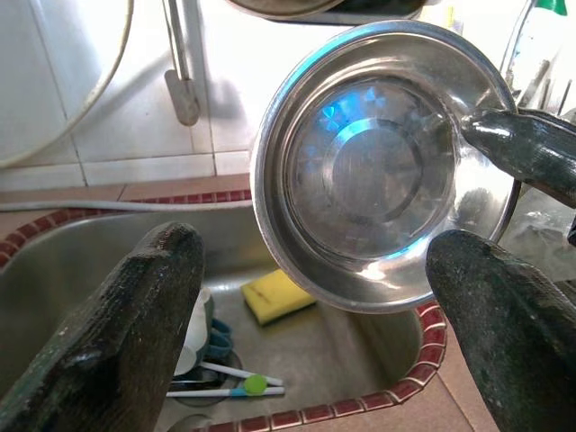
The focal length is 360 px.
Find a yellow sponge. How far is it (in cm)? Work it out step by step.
Position in the image: (278, 297)
Edge pixels: (268, 273), (286, 314)
Apparent span = sqrt((286 - 268)^2 + (314 - 273)^2) = 45 px
Actual span ≈ 6.8 cm
Distance = focal length * actual span / apparent span = 360 * 6.8 / 45 = 54.4 cm
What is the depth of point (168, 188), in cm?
52.9
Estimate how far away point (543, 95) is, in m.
0.546
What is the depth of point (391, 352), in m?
0.372
